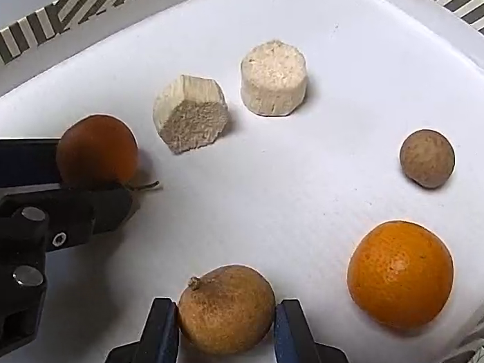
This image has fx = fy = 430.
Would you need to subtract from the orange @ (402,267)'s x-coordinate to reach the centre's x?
Yes.
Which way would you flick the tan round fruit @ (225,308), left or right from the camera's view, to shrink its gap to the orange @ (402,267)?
Right.
